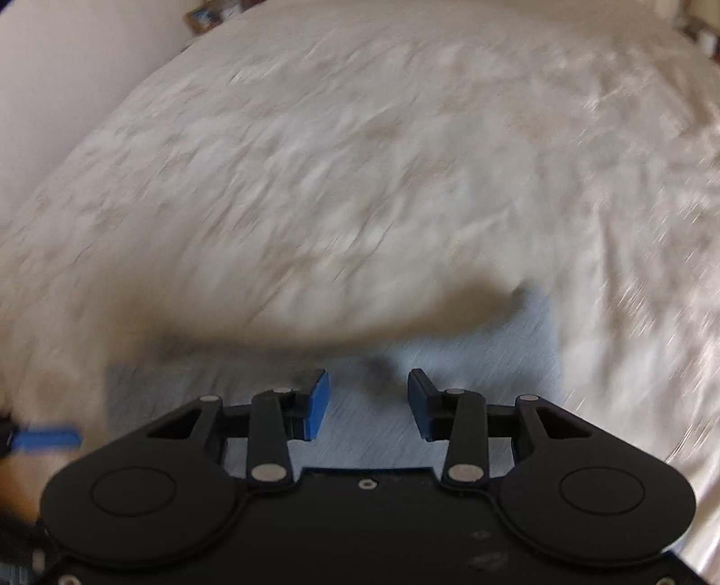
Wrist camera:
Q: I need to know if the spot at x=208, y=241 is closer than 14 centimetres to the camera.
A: No
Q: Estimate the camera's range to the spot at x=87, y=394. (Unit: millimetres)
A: 270
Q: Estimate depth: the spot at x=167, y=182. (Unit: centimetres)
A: 40.1
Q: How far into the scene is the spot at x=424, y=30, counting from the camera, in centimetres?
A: 49.4
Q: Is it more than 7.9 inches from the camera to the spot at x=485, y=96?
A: Yes
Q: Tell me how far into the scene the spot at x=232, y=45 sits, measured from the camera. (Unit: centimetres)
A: 64.9
